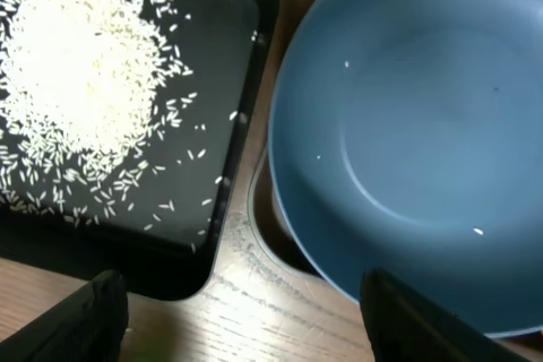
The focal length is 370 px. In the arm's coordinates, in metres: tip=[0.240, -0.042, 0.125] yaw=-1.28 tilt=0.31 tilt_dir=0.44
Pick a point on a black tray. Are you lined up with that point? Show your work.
Black tray: pixel (163, 258)
Spot straight below the gripper: (248, 182)
Error right in the image ~ -0.054 m
Error up in the image ~ -0.053 m
Image right, in the arm's axes = (cos(yaw), sin(yaw)) = (cos(-1.28), sin(-1.28)) = (0.287, -0.958)
Image up, in the arm's axes = (-sin(yaw), cos(yaw)) = (0.958, 0.287)
Move = error right * image right + error up * image up = -0.054 * (0.287, -0.958) + (-0.053) * (0.958, 0.287) = (-0.066, 0.037) m
New position = tip + move = (0.240, -0.042) + (-0.066, 0.037) = (0.174, -0.005) m
Distance to move = sqrt((-0.066)**2 + 0.037**2) = 0.076 m
Lined up (within 0.02 m)? 0.076 >= 0.02, so no
